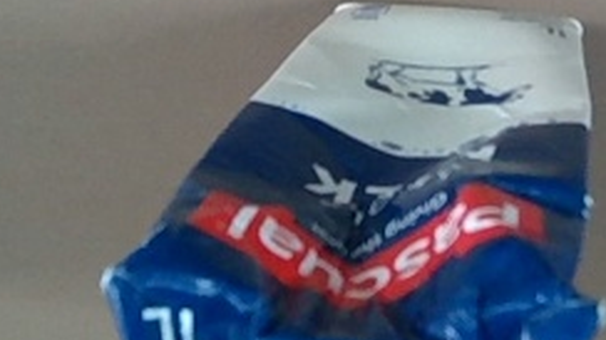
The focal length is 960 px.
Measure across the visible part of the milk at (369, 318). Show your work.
Real size ~ 6.0 cm
Edge pixels: (117, 318), (602, 318)
Size in the image = 602 - 117 = 485 px
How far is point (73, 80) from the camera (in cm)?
31.9
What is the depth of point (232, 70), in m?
0.318
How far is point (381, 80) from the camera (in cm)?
21.4
